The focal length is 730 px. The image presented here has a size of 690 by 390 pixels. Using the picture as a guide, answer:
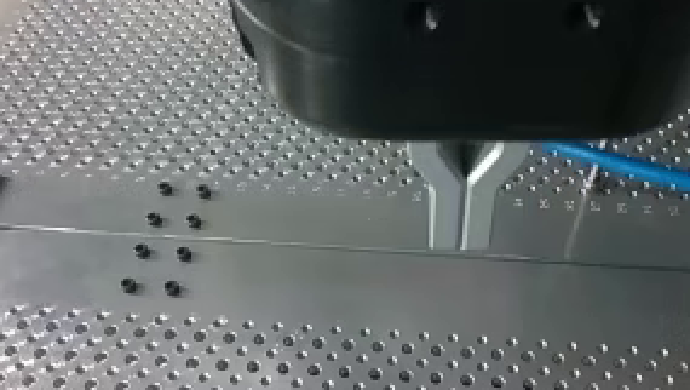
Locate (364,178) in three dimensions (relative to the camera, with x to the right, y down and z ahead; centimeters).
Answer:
(1.6, -1.4, 59.1)

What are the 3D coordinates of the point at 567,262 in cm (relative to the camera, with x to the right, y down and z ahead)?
(16.3, 5.0, 52.9)

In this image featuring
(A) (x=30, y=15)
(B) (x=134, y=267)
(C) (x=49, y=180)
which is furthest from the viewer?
(A) (x=30, y=15)

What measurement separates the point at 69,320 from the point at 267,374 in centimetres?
14.4

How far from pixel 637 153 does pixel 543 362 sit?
218mm

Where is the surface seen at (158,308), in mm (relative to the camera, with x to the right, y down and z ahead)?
(-128, 79, 521)

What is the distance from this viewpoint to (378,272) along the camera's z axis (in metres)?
0.531

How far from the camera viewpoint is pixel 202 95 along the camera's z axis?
0.663 metres

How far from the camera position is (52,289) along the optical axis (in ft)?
1.756

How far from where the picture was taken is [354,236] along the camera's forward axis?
554mm

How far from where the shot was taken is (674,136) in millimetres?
605

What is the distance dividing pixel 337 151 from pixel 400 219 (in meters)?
0.089

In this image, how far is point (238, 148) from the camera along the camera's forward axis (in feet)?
2.031

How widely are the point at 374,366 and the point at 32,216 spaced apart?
288 millimetres

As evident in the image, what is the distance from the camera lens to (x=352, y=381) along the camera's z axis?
0.477 m

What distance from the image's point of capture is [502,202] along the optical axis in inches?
22.40

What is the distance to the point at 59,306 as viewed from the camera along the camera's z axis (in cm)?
52.6

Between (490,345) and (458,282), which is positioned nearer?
(490,345)

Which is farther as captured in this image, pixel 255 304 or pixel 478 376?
pixel 255 304

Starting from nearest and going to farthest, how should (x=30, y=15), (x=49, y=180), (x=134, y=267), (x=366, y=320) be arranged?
(x=366, y=320) → (x=134, y=267) → (x=49, y=180) → (x=30, y=15)

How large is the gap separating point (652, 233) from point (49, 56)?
1.809 feet

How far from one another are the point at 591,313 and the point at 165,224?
0.319 meters

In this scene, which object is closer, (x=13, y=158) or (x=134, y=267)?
(x=134, y=267)
